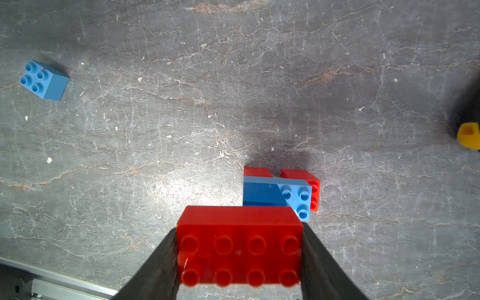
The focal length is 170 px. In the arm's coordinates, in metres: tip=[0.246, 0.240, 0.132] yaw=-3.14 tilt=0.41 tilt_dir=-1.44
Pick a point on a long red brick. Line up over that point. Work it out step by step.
Long red brick: at (239, 225)
Where the gripper would land: (237, 241)
Error right in the picture ≈ 0.001 m
Error up in the picture ≈ 0.013 m
Picture right, in the arm's axes = (cos(yaw), sin(yaw)) = (cos(-3.14), sin(-3.14)) = (-1.000, -0.002)
Picture up, in the arm's axes = (-sin(yaw), cos(yaw)) = (0.002, -1.000)
Move = error right × picture right + error up × picture up = 0.001 × (-1.000, -0.002) + 0.013 × (0.002, -1.000) = (-0.001, -0.013) m
Goal = tip + move = (0.246, 0.240) + (-0.001, -0.013) = (0.245, 0.227) m
Length of the move = √((-0.001)² + (-0.013)²) = 0.013 m
Already lined up (within 0.02 m)? 0.013 < 0.02, so yes
